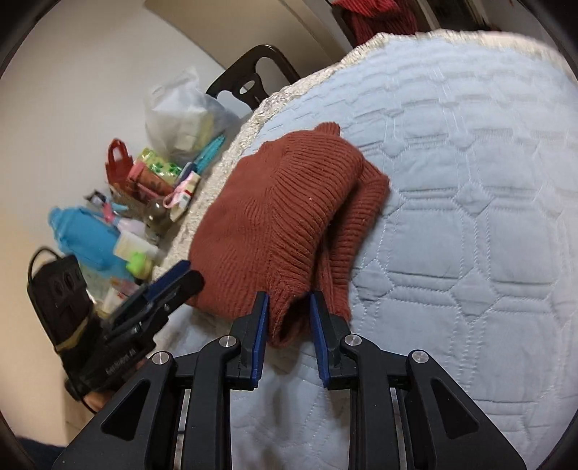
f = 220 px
The estimated depth of the spot at pixel (393, 294) from the camera is 11.1 cm.
As for the spot at pixel (353, 219) and the spot at pixel (172, 244), the farther away is the spot at pixel (172, 244).
Relative to the camera, the spot at pixel (120, 349) sits at a depth of 10.4 cm.
Comparing how far the spot at pixel (130, 171) and the spot at pixel (205, 246) are from the camera, the nearer is the spot at pixel (205, 246).
The distance from the camera to the spot at pixel (115, 247) is 46.3 cm.
Taking depth into account, the spot at pixel (393, 294) and the spot at pixel (120, 349) are 17.4 cm apart.
The segment joining the spot at pixel (130, 171) and the spot at pixel (205, 246) has a length of 67.5 cm.
